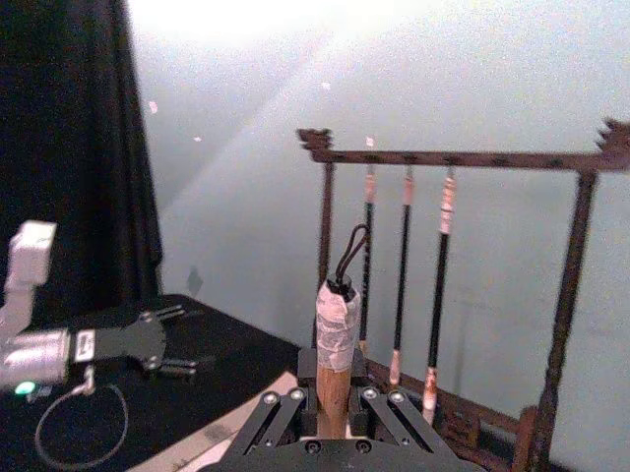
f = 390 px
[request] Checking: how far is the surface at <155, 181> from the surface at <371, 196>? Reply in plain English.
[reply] Around 0.747 m.
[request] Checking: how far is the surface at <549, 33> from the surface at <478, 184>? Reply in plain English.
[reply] Around 0.166 m.
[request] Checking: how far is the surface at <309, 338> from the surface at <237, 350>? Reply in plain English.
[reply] Around 0.130 m.
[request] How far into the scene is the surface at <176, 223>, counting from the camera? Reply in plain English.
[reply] 0.943 m.
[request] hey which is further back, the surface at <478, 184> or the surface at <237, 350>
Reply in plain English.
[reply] I'd go with the surface at <237, 350>.
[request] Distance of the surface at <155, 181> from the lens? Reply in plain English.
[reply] That's 0.981 m.
